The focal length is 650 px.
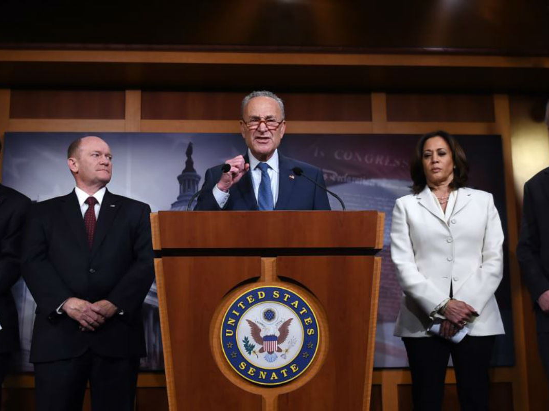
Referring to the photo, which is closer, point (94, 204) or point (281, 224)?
point (281, 224)

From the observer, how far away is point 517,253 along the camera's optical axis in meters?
2.93

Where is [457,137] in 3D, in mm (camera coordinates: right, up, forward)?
(1189, 443, 4200)

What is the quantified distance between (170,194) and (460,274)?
1.95 meters

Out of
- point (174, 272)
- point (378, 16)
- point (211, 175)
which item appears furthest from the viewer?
point (378, 16)

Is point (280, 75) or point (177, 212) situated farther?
point (280, 75)

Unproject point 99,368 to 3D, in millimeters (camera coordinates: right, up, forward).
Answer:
(-712, -661, 2616)

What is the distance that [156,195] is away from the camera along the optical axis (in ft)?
13.1

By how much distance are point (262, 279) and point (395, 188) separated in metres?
2.50

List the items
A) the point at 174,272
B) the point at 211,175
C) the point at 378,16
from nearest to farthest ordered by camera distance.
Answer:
the point at 174,272
the point at 211,175
the point at 378,16

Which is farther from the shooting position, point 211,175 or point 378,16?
point 378,16

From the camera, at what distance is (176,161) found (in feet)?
13.2

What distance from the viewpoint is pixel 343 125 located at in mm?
4171

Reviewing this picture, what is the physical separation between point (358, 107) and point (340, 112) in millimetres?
127

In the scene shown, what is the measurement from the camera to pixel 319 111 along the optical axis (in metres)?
4.21

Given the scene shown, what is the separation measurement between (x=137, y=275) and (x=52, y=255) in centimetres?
38

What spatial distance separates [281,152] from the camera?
410 centimetres

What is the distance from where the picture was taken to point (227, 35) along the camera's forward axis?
3723 mm

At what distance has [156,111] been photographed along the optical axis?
163 inches

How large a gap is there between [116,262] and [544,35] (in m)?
2.80

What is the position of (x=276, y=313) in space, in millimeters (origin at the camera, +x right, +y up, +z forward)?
(4, -285, 1704)

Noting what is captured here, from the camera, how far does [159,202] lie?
398cm

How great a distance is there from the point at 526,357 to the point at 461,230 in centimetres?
164
